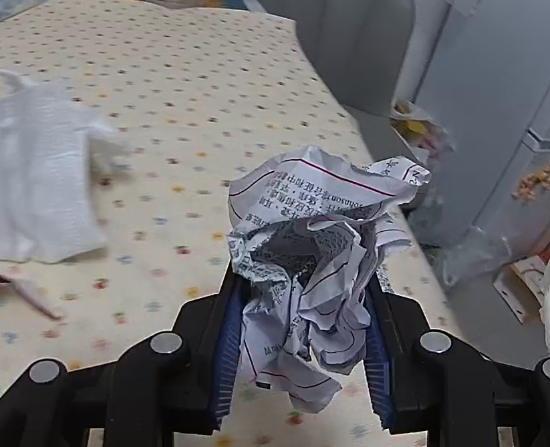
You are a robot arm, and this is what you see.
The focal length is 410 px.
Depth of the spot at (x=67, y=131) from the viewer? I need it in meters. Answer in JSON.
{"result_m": 0.193}
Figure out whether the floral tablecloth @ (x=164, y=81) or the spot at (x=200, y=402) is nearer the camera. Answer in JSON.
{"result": "spot at (x=200, y=402)"}
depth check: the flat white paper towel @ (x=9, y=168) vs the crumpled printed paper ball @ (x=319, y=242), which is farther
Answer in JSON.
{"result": "flat white paper towel"}
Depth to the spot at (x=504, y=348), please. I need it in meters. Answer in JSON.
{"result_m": 1.131}
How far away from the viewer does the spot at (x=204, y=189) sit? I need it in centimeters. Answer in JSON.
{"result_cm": 29.2}
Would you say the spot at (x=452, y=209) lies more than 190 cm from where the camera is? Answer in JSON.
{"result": false}
